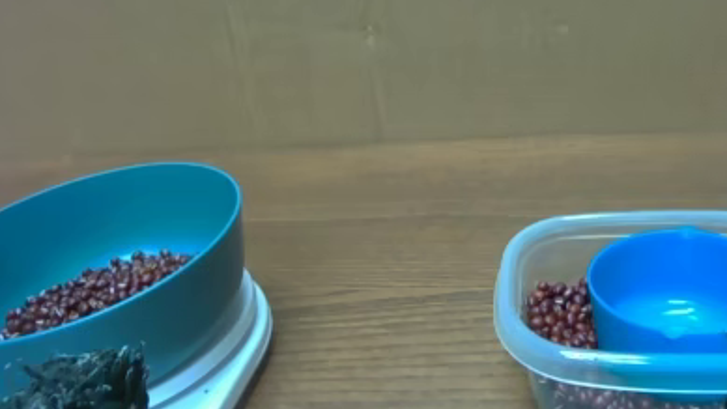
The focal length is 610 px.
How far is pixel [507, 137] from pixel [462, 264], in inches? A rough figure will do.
Just about 9 inches.
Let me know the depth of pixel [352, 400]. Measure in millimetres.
Approximately 345 millimetres.
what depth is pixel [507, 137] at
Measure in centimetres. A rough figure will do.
About 62 centimetres from the camera.
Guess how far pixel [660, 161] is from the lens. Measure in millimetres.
It's about 517 millimetres away.
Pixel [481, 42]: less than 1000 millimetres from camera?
Yes.
